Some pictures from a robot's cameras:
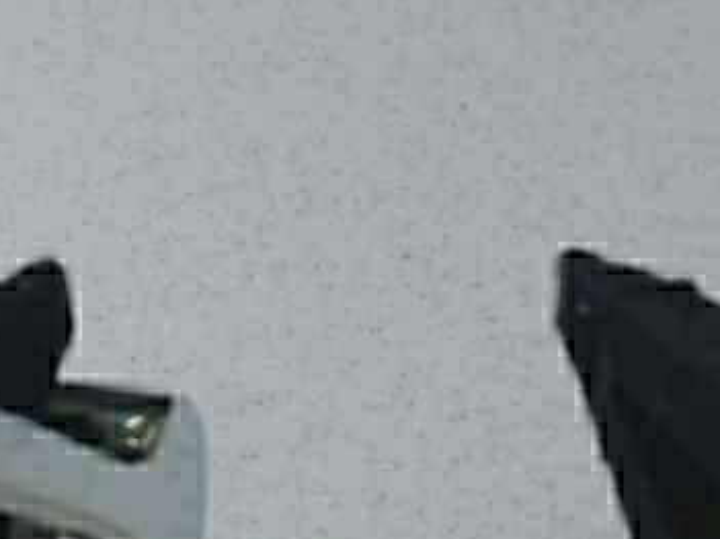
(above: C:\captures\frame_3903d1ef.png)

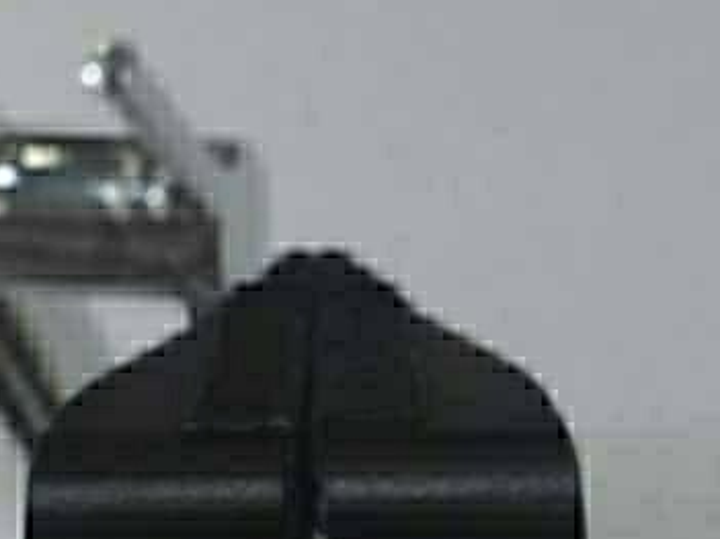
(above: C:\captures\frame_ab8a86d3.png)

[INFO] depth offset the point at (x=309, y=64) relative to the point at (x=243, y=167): 11.4 in
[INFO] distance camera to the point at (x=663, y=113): 21.0 in
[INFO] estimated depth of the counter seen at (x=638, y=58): 21.8 in
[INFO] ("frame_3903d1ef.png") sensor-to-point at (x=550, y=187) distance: 17.6 in
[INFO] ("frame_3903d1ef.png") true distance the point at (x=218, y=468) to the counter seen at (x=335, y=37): 7.3 in
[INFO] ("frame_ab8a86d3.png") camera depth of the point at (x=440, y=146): 21.1 in
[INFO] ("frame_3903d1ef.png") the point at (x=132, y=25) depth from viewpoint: 20.5 in
